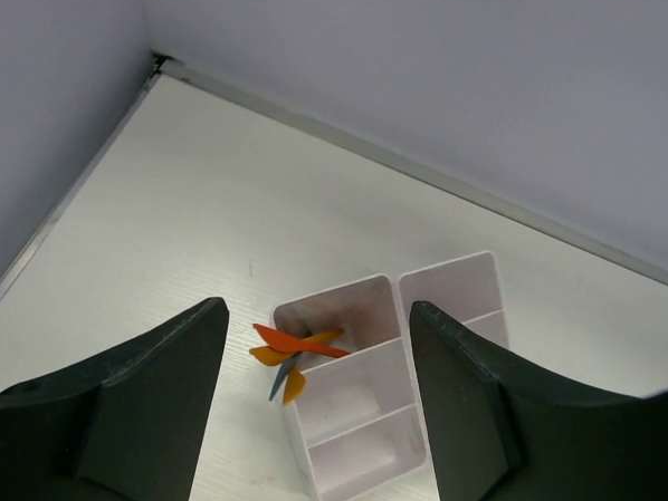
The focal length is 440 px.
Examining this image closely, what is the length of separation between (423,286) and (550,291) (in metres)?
0.239

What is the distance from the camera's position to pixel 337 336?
0.420m

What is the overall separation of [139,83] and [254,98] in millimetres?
148

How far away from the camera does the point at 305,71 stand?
1.663ft

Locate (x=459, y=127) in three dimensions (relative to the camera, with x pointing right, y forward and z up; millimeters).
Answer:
(144, 503, 141)

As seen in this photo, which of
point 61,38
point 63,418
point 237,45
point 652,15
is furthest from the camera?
point 237,45

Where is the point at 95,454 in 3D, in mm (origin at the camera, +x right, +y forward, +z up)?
(-39, 70, -34)

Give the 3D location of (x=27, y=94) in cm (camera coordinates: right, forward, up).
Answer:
(-27.2, 38.5, 13.9)

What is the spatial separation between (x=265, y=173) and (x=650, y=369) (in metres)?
0.506

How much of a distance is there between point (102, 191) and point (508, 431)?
47.6 cm

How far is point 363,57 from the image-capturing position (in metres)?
0.466

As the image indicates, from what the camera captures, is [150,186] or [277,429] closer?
[277,429]

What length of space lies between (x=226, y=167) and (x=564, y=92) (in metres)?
0.358

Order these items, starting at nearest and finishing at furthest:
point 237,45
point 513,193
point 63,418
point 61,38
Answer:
1. point 63,418
2. point 61,38
3. point 237,45
4. point 513,193

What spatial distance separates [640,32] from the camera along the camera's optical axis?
0.359 metres

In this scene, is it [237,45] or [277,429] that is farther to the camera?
[237,45]

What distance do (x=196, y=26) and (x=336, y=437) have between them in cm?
47.1

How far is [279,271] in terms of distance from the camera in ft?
1.498

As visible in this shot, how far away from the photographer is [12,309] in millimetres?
387

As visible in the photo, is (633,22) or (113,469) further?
(633,22)

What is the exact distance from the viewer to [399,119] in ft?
1.715

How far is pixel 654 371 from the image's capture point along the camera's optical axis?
19.89 inches

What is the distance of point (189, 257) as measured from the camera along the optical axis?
0.442m
